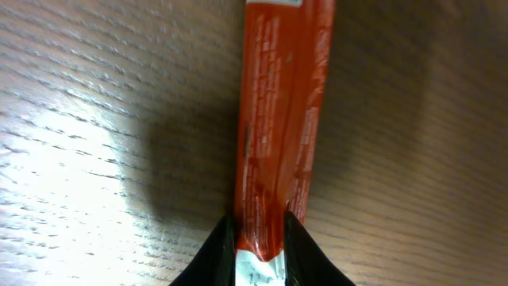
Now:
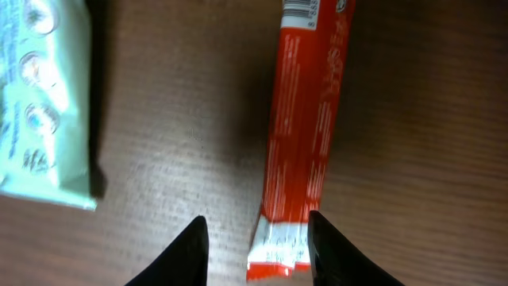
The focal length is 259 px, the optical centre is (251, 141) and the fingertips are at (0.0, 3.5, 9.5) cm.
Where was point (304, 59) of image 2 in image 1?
[286, 50]
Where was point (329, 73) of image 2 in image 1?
[317, 68]
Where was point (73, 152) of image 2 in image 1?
out of view
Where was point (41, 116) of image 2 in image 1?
out of view
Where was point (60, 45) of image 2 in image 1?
out of view
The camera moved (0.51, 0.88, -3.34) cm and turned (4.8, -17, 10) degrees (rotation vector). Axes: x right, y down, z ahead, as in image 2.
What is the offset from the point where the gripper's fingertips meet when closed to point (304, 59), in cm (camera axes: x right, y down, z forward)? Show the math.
In image 1: (286, 50)
Lens distortion: small
With the camera's turn undone = (286, 50) rotated by (-4.8, 17, -10) degrees = (351, 56)
Parallax in x = 351 − 304 = 47 px
Pixels from centre = 351 − 251 = 100 px
Depth = (focal length × move right − pixels from centre × move ahead) / parallax = (259 × 0.51 − 100 × (-3.34)) / 47 = (132.09 − (-334)) / 47 = 466.09 / 47 = 9.9 cm
Right of the camera = (x − centre x) × depth / focal length = (304 − 251) × 9.9 / 259 = 2.0 cm
Down from the camera = (y − centre y) × depth / focal length = (59 − 141) × 9.9 / 259 = -3.1 cm
From the fingertips = (right, down, depth) − fingertips = (2.0, -3.1, 9.9) − (0.0, 3.5, 9.5) = (2.0, -6.6, 0.4) cm
Between the fingers? no
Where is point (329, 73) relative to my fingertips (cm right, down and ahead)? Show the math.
In image 1: (317, 68)
Lens distortion: small
With the camera's turn undone = (317, 68) rotated by (-4.8, 17, -10) degrees = (391, 65)
Parallax in x = 391 − 329 = 62 px
Pixels from centre = 391 − 251 = 140 px
Depth = (focal length × move right − pixels from centre × move ahead) / parallax = (259 × 0.51 − 140 × (-3.34)) / 62 = (132.09 − (-467.6)) / 62 = 599.69 / 62 = 9.7 cm
Right of the camera = (x − centre x) × depth / focal length = (329 − 251) × 9.7 / 259 = 2.9 cm
Down from the camera = (y − centre y) × depth / focal length = (73 − 141) × 9.7 / 259 = -2.5 cm
From the fingertips = (right, down, depth) − fingertips = (2.9, -2.5, 9.7) − (0.0, 3.5, 9.5) = (2.9, -6.0, 0.2) cm
Between the fingers? no
